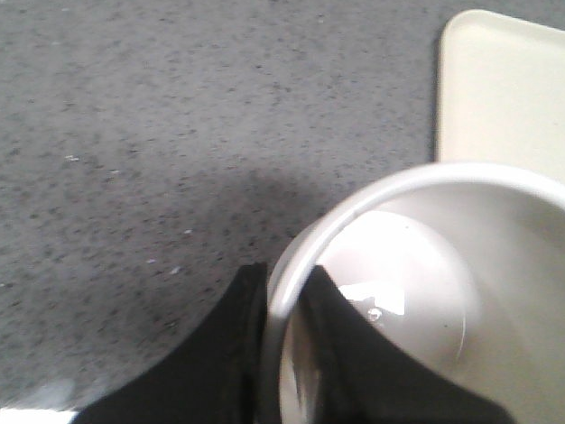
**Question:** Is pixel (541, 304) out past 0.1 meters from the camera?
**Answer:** yes

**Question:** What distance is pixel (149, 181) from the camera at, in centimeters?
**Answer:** about 24.8 centimeters

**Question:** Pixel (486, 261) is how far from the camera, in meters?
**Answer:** about 0.162 meters

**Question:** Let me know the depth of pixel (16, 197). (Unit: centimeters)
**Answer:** about 23.0 centimeters

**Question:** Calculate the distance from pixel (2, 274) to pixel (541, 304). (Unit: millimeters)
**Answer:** about 235 millimeters

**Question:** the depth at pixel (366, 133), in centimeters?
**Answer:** about 28.8 centimeters

